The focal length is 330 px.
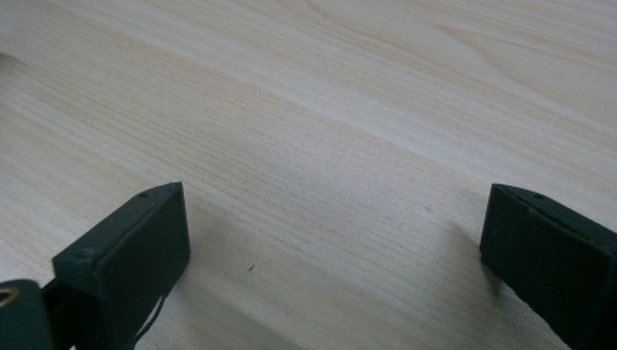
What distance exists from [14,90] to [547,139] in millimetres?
207

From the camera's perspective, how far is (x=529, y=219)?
71 mm

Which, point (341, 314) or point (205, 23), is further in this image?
point (205, 23)

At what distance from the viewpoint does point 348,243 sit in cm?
10.1

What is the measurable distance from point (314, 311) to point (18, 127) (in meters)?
0.127

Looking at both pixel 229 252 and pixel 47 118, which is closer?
pixel 229 252

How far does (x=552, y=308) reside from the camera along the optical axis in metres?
0.067

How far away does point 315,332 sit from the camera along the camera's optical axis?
9.0 cm

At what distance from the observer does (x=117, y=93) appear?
0.128 metres

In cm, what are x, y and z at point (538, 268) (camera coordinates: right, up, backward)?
(4.9, -2.0, -6.9)

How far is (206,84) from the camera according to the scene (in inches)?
5.12

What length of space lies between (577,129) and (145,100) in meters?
0.165

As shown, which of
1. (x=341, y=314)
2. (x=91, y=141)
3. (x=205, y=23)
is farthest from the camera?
(x=205, y=23)

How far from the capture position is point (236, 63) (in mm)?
135

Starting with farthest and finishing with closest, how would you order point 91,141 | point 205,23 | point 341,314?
point 205,23, point 91,141, point 341,314

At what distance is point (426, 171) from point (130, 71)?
124 millimetres

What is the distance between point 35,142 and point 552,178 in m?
0.185

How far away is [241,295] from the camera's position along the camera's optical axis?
94 millimetres

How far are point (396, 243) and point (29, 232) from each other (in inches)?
4.57

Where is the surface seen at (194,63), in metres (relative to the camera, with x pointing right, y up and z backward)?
(-0.048, 0.047, -0.136)

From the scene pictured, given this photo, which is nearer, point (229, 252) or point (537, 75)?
point (229, 252)

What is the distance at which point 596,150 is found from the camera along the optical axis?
0.118 meters

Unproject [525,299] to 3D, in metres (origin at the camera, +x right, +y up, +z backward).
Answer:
(0.049, -0.028, -0.074)
